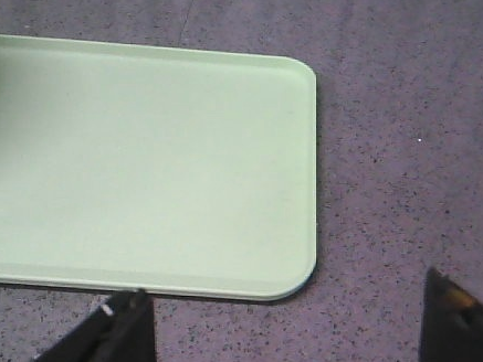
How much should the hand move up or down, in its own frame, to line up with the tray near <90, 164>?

The gripper should go 2.5 in down.

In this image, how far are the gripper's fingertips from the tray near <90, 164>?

It's 12.9 in.

